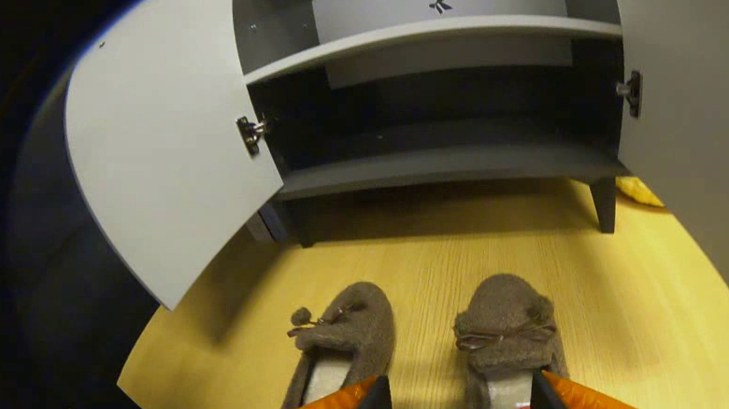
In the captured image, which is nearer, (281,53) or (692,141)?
(692,141)

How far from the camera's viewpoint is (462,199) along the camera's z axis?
489 millimetres

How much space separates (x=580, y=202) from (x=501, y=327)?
1.129 feet

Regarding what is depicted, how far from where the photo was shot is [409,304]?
32.2 cm

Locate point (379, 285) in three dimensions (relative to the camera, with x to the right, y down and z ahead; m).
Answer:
(0.017, 0.115, 0.367)

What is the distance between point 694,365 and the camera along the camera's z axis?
106mm

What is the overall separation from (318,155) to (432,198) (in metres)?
0.22

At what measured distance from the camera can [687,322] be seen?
0.15 meters

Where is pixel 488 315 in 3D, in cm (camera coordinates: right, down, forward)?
(8.9, 9.2, 19.2)

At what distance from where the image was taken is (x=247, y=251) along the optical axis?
55.4 centimetres

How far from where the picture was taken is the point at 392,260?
1.317ft

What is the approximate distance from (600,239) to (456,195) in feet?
0.84

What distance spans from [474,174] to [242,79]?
0.34 m

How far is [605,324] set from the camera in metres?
0.20

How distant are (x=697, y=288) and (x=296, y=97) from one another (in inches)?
27.03

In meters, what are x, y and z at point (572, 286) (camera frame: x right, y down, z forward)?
(0.230, 0.100, 0.264)

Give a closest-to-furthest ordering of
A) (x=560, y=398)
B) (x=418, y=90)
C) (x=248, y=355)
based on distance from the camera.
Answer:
(x=560, y=398) < (x=248, y=355) < (x=418, y=90)

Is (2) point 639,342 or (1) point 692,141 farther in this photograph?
(2) point 639,342

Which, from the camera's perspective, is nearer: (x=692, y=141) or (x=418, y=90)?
(x=692, y=141)

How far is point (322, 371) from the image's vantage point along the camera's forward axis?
0.761 ft

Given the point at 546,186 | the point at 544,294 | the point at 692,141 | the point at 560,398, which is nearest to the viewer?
the point at 560,398

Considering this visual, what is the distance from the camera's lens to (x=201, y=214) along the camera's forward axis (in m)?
0.30

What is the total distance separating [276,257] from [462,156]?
1.160ft
